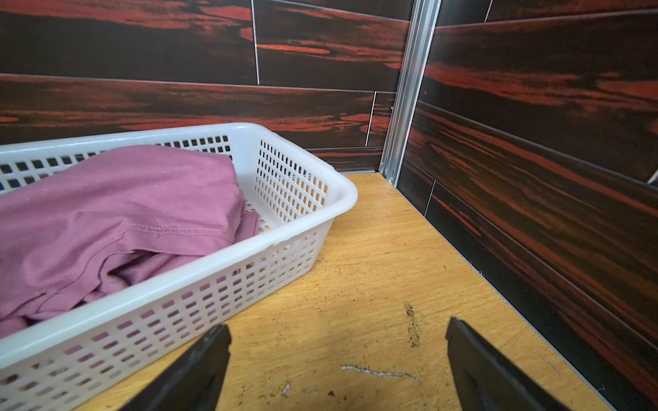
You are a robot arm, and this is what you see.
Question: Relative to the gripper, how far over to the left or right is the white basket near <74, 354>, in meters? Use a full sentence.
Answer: With respect to the gripper tips, the lateral displacement of the white basket near <74, 354> is 0.146 m left.

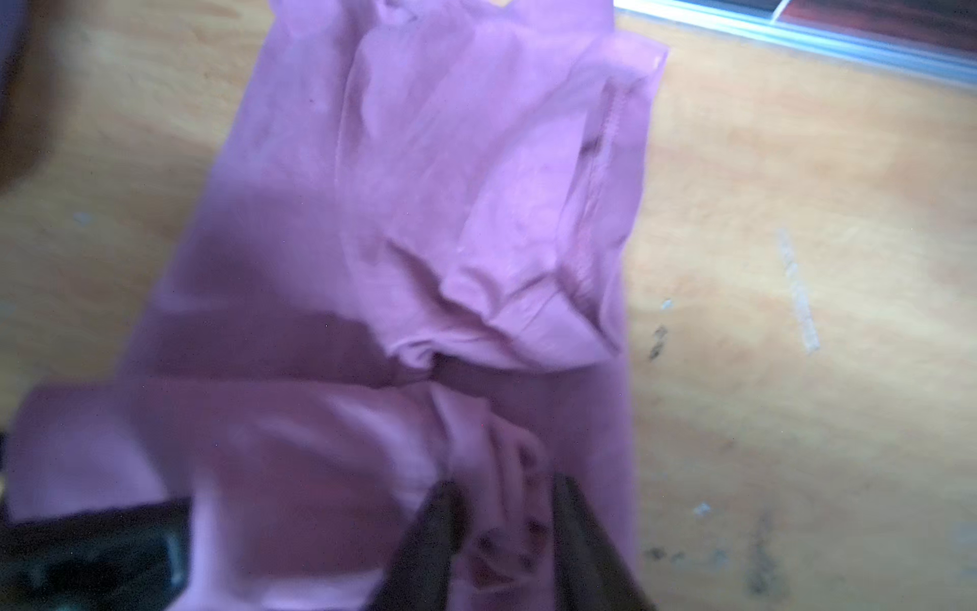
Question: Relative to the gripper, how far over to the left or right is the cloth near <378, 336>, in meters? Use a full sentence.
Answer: With respect to the gripper tips, the lateral displacement of the cloth near <378, 336> is 0.041 m left.

